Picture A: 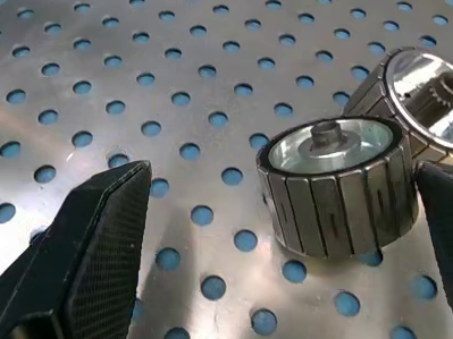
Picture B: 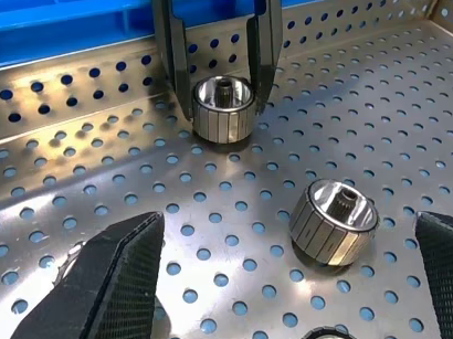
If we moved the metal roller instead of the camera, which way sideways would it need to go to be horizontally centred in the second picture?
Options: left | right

left

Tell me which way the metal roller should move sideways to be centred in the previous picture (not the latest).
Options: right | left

left

